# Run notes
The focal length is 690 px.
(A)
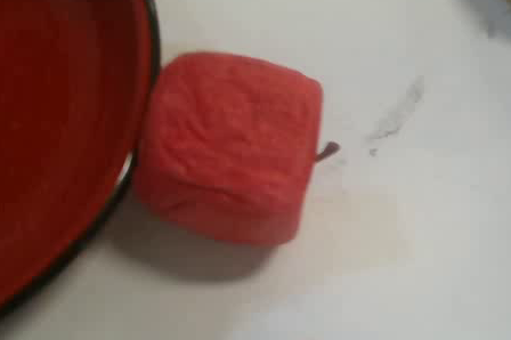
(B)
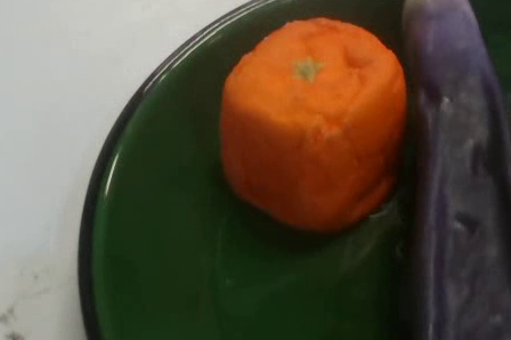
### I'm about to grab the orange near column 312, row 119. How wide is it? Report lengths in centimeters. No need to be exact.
Roughly 6 cm.

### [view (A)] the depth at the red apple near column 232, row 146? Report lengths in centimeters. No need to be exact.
Estimated at 23 cm.

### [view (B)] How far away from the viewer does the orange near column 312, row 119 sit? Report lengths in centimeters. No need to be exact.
Looks like 21 cm.

